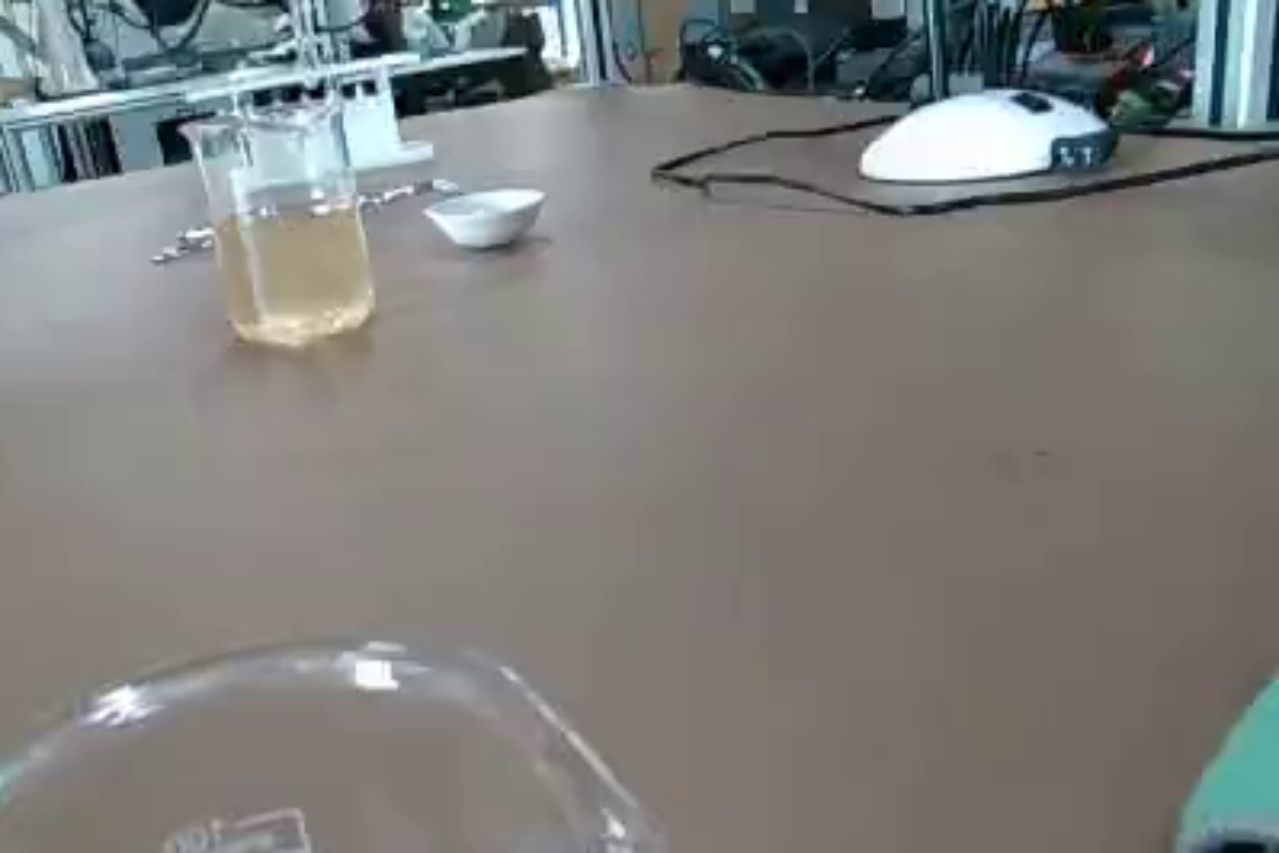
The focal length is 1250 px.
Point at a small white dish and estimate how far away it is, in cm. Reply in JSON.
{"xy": [495, 219], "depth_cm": 69.3}
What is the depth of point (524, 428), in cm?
41.3
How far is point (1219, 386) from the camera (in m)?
0.354
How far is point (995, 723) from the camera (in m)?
0.221
